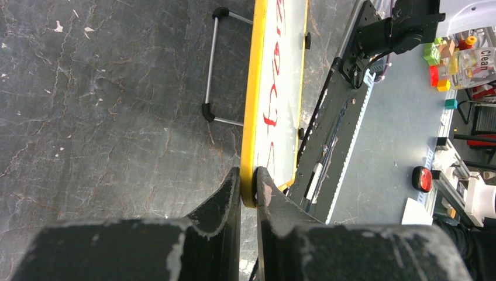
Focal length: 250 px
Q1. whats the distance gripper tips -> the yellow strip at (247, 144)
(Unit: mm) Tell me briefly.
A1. Approximately 28 millimeters.

